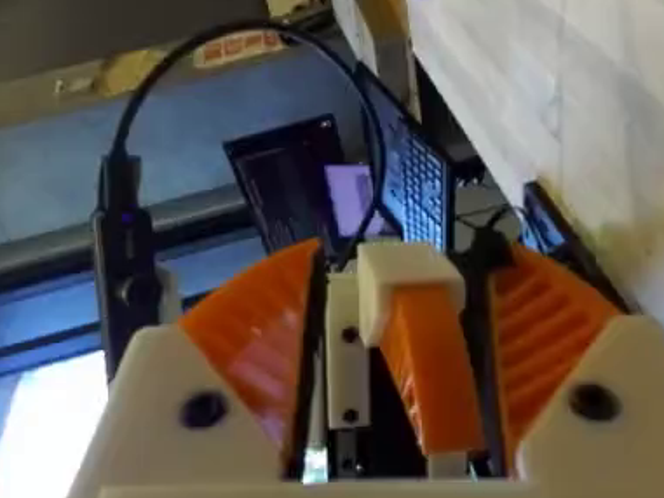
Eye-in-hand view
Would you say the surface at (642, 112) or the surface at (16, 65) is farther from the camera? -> The surface at (16, 65).
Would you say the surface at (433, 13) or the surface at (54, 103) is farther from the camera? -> The surface at (54, 103).
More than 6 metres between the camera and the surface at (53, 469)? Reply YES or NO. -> NO.
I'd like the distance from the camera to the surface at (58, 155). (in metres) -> 3.87 metres.
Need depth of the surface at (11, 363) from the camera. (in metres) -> 4.01 metres.
